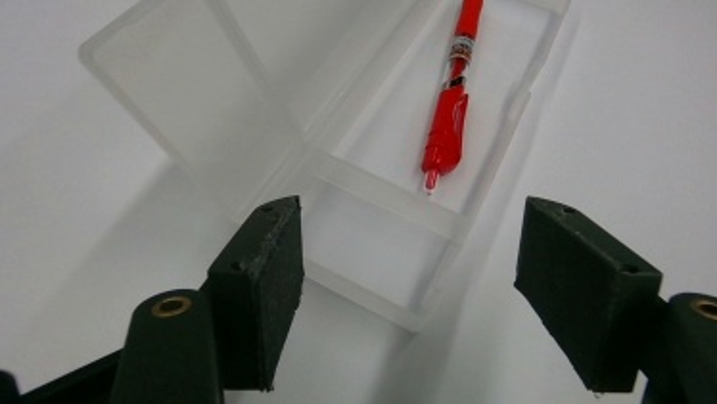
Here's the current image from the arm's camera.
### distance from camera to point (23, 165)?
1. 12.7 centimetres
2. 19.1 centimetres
2

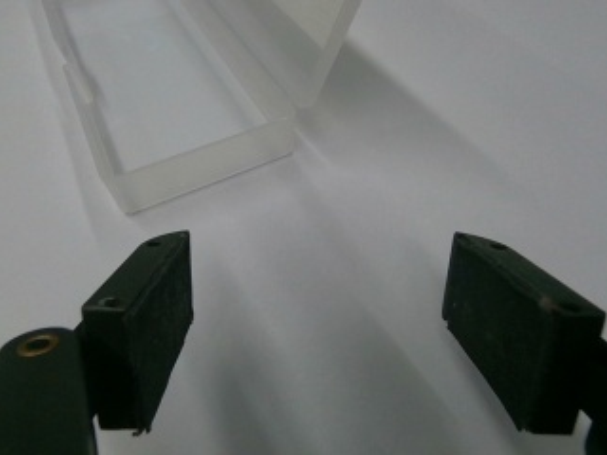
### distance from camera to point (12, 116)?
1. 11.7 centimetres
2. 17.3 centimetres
2

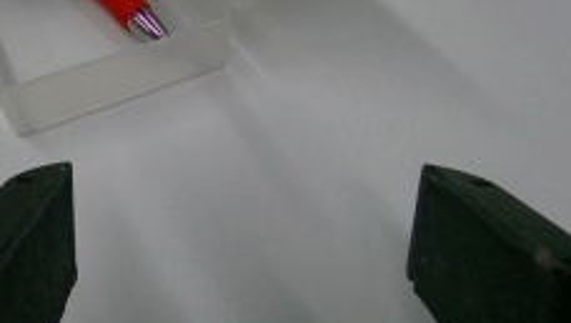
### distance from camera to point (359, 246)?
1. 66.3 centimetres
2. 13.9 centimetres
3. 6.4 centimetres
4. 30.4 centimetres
2

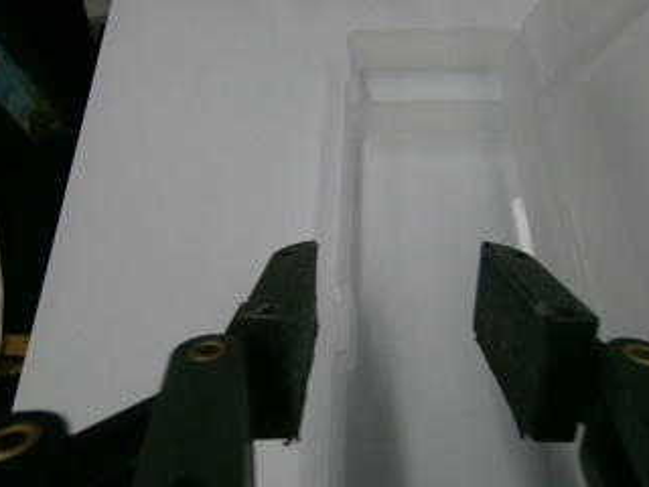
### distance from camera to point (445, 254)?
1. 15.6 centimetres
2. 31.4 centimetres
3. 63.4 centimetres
1

